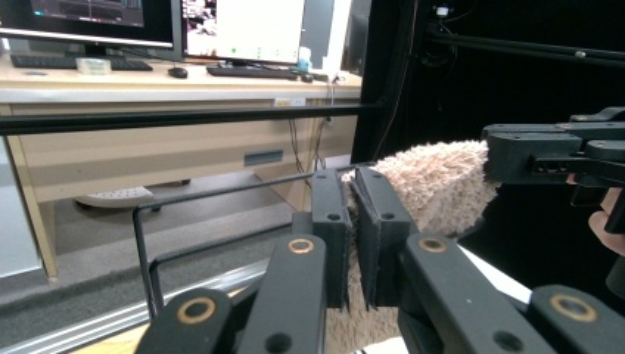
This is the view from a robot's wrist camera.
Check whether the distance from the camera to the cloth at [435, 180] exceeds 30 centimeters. no
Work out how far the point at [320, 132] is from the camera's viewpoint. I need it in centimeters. Roughly 168 centimeters from the viewpoint.
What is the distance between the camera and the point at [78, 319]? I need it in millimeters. 1080 millimeters or so.
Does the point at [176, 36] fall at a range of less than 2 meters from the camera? yes
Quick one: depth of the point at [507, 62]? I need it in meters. Its depth is about 1.19 meters.
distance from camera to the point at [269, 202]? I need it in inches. I'd estimate 76 inches.
